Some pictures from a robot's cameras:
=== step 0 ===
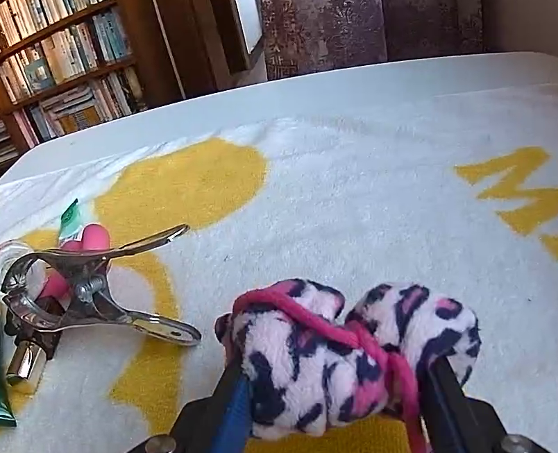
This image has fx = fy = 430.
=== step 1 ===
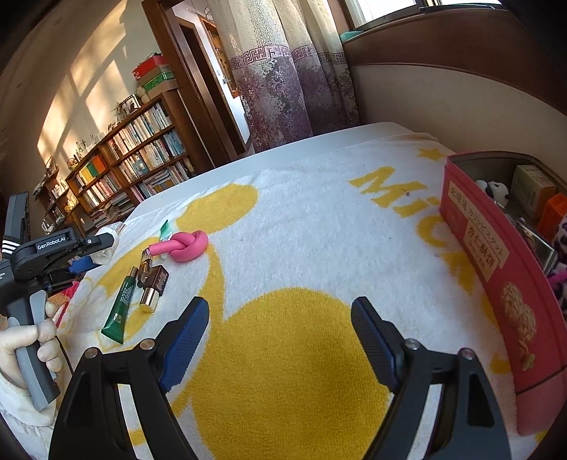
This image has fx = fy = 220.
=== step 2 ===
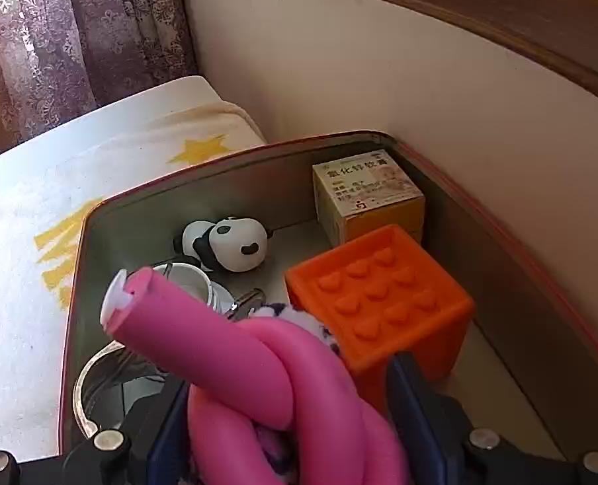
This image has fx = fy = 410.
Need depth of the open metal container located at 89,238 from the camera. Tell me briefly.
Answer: About 7.4 inches.
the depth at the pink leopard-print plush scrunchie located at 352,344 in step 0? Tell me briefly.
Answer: The depth is 4.4 inches.
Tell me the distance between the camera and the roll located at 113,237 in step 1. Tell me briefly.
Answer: It's 8.3 inches away.
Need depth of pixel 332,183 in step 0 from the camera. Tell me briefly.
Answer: Estimated at 11.0 inches.
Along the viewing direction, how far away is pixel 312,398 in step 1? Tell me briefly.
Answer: I'd say 4.2 inches.
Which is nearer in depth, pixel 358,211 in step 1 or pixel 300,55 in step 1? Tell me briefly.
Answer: I'd say pixel 358,211 in step 1.
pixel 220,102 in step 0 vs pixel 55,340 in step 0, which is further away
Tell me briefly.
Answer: My answer is pixel 220,102 in step 0.
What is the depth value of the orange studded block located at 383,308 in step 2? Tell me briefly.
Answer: 5.6 inches from the camera.
